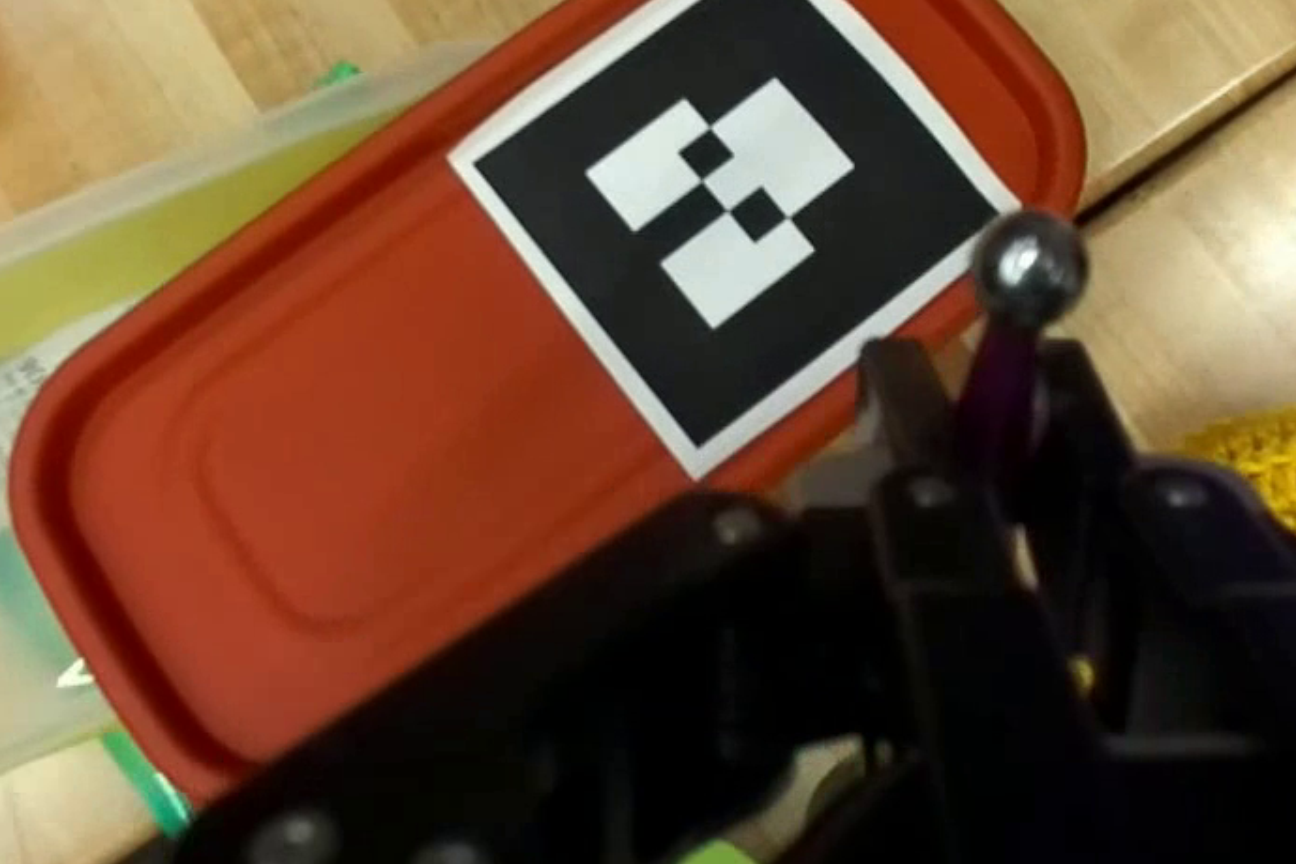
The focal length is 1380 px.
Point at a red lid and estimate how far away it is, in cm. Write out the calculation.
Location: (340, 468)
Opposite edges: (79, 649), (1003, 10)
Apparent size = √((1003 - 79)² + (649 - 10)²) = 1123 px
Actual size ≈ 23.5 cm
Distance = focal length · actual size / apparent size = 1380 · 23.5 / 1123 = 28.9 cm
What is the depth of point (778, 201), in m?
0.304
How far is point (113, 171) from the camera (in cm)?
43.4
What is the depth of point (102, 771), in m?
0.388
